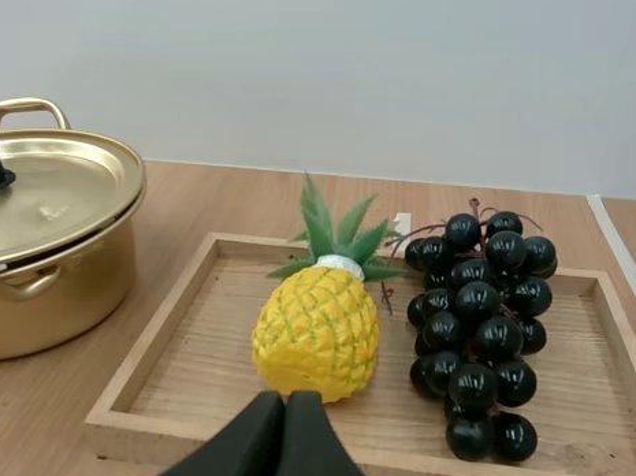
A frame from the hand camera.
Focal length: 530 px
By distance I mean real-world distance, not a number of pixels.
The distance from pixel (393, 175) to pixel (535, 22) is 6.5 inches.
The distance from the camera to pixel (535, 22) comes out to 15.6 inches.
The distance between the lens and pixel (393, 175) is 19.0 inches.
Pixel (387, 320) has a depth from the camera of 12.3 inches.
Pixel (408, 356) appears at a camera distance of 11.3 inches.
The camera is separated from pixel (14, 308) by 10.7 inches.
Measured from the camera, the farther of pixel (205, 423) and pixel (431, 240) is pixel (431, 240).
